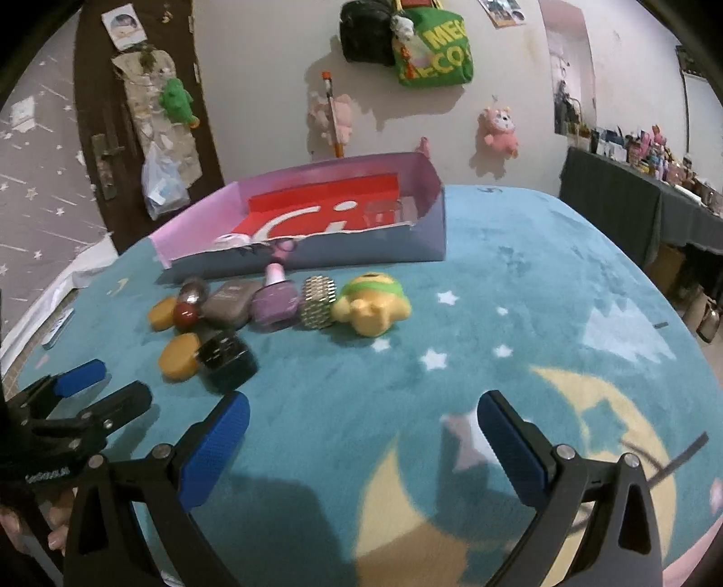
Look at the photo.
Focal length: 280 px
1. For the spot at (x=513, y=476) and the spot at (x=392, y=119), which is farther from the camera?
the spot at (x=392, y=119)
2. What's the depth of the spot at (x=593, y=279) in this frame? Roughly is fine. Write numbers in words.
eighteen centimetres
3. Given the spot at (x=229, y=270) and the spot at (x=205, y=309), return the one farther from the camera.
the spot at (x=229, y=270)
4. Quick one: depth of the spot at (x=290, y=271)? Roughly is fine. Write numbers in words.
twenty-six centimetres
